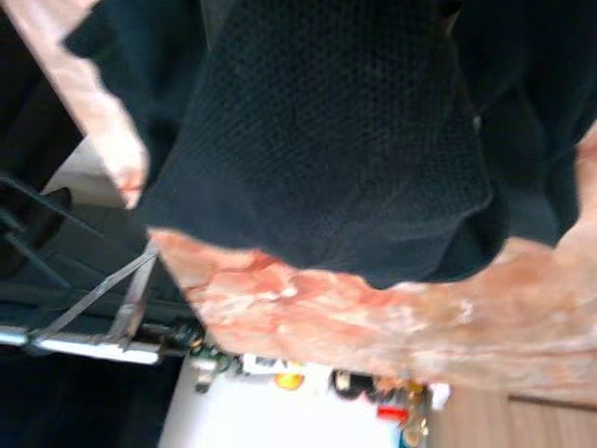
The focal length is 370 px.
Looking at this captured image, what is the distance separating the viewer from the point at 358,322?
0.440 metres

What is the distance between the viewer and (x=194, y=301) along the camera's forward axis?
1.518 ft

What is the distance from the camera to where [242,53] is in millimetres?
76

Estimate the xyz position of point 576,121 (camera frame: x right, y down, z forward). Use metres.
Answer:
(0.121, -0.048, 0.160)

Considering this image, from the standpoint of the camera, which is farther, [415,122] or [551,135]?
[551,135]

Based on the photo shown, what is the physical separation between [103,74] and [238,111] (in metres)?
0.113

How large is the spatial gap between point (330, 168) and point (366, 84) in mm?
20

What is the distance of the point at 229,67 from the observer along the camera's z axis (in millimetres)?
79

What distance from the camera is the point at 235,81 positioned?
0.080 m

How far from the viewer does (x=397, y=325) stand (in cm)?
43.2

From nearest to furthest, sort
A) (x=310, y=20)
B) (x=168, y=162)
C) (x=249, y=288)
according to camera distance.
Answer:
(x=310, y=20) < (x=168, y=162) < (x=249, y=288)

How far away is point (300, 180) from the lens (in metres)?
0.089

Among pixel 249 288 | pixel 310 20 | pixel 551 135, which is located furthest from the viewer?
pixel 249 288

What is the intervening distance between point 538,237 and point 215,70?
0.660 ft

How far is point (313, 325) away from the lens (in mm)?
472

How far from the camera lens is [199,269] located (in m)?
0.380

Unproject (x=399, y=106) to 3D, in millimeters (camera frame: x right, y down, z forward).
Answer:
(22, -26, 79)

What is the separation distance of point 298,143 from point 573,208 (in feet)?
0.583

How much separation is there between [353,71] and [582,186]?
0.606 feet

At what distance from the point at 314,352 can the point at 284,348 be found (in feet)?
0.161

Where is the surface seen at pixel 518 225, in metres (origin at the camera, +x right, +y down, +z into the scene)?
(0.120, -0.003, 0.201)

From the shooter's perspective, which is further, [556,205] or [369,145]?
[556,205]

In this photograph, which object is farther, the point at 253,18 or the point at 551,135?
the point at 551,135
